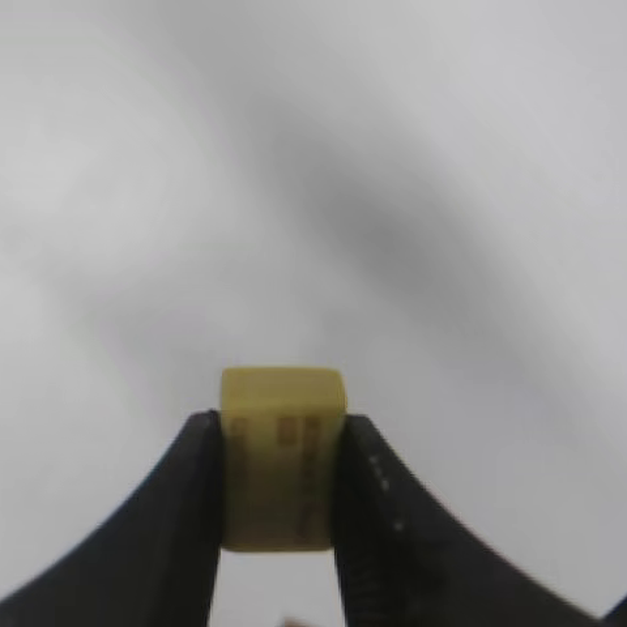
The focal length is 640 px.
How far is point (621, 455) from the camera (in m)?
0.222
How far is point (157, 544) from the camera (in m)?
0.076
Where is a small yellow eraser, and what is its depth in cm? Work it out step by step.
Pixel: (280, 393)
Endpoints: (283, 366), (283, 551)
Apparent size = 551 − 366 = 185 px
Physical size ≈ 3.3 cm
Depth = focal length × physical size ÷ apparent size = 640 × 3.3 ÷ 185 = 11.4 cm
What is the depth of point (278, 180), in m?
0.194
